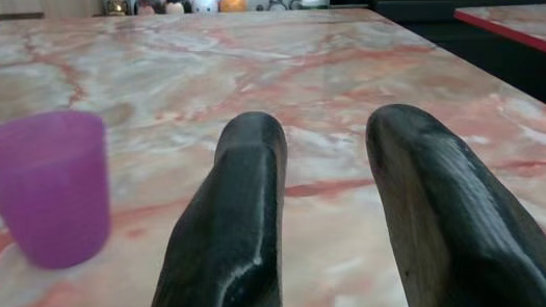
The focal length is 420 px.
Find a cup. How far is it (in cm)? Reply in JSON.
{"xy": [31, 183], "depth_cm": 22.7}
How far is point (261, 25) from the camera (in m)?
0.873
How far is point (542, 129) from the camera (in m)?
0.441
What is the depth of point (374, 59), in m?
0.661
